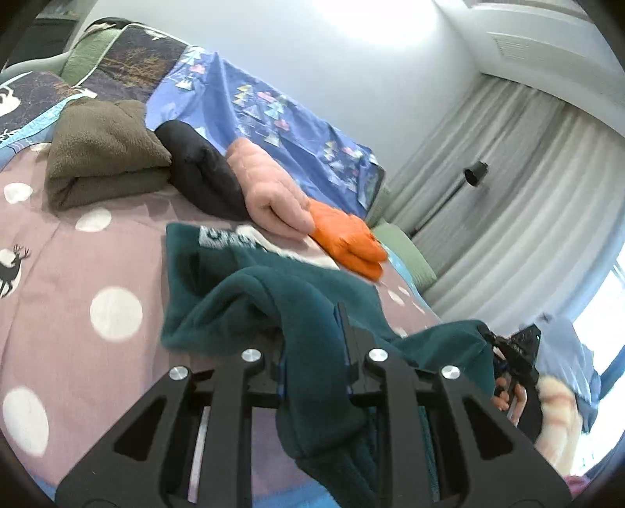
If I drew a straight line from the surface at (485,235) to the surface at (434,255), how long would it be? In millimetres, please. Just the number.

367

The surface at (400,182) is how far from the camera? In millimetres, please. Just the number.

1815

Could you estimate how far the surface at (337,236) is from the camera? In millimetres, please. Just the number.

649

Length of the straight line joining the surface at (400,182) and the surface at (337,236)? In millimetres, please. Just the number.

1428

